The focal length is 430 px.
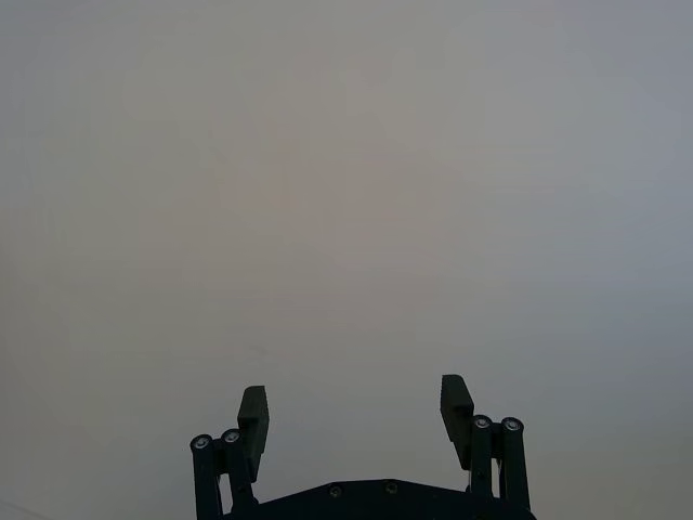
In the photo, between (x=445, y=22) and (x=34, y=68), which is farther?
(x=34, y=68)

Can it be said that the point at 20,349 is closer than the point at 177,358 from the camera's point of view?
No

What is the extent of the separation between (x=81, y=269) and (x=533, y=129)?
2.260 ft

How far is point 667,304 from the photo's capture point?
42.1 centimetres

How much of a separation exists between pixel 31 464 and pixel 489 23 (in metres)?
0.95

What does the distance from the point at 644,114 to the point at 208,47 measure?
0.57 metres

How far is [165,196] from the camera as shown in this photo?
0.64 meters

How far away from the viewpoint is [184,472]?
61.1 centimetres

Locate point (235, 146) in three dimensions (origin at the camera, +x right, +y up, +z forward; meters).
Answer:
(-0.154, 0.161, 0.602)

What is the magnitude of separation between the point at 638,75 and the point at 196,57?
56.9 centimetres

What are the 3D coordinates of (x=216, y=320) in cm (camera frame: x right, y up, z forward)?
(-18.2, -8.4, 60.3)

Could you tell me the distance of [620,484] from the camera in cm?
42.6

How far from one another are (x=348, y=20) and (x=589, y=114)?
31.6cm

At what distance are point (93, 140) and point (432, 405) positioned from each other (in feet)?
2.16

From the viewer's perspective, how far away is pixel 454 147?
501 millimetres

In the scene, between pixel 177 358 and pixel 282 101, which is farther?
pixel 177 358

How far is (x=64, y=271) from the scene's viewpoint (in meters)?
0.70

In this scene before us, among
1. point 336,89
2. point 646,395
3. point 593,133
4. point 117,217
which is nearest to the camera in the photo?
point 646,395

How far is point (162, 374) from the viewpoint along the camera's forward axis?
2.056ft

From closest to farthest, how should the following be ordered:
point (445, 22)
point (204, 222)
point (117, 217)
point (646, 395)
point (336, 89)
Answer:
1. point (646, 395)
2. point (445, 22)
3. point (336, 89)
4. point (204, 222)
5. point (117, 217)

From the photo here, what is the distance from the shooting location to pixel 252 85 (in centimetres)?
59.7

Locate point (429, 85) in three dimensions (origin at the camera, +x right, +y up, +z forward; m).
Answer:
(0.102, 0.212, 0.513)

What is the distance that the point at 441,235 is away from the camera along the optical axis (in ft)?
1.65
